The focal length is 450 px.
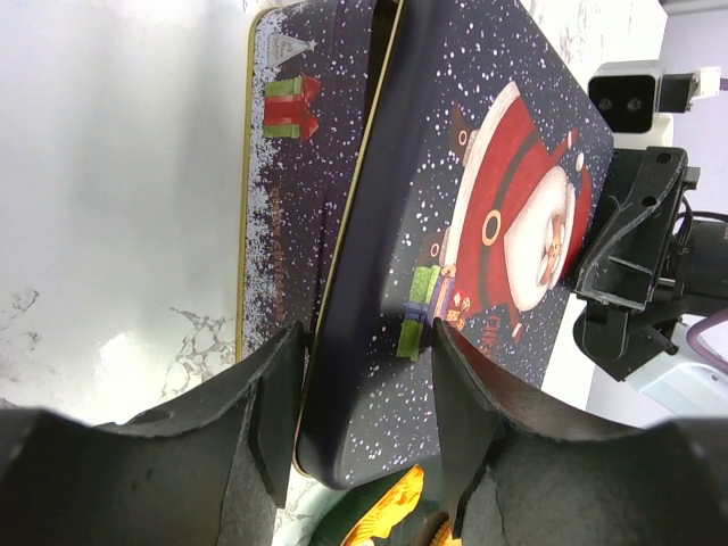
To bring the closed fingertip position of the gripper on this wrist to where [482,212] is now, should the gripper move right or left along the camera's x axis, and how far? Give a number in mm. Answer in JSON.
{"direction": "right", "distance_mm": 40}

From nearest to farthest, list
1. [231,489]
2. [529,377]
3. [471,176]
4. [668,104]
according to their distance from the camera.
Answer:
1. [231,489]
2. [471,176]
3. [529,377]
4. [668,104]

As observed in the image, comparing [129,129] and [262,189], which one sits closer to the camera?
[129,129]

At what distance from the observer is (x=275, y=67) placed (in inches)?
5.80

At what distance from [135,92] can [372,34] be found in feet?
0.233

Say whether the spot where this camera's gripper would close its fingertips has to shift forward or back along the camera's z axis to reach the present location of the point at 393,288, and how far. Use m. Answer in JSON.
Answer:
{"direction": "back", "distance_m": 0.020}

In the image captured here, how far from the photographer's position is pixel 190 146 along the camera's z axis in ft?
0.478

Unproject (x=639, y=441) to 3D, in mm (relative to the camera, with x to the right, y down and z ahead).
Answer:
(24, 15, 39)

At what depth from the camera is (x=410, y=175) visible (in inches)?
4.82

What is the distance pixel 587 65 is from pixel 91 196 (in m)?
0.436

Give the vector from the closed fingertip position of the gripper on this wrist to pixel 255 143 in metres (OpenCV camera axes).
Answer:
(-0.039, -0.065, 0.009)

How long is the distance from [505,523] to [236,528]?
0.045m

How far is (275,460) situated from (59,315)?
0.080 metres

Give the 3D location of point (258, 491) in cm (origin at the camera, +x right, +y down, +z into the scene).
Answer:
(-2.1, 4.2, 8.5)

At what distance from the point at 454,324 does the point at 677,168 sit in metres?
0.200

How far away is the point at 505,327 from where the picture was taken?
19.2 centimetres

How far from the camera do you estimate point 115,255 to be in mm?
135

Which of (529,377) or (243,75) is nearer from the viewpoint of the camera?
(243,75)

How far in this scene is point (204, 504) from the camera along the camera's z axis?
61 millimetres

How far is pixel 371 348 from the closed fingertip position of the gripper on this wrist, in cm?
2.0

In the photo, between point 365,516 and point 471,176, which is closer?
point 471,176

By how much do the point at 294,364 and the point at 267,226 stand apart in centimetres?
5.7

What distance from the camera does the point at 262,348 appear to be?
0.115 metres

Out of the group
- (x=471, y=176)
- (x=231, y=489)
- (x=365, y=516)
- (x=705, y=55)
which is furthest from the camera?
(x=705, y=55)

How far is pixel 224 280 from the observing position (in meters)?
0.167

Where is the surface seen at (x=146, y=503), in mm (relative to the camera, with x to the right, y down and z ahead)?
(-25, 26, 50)

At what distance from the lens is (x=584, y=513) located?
0.049 metres
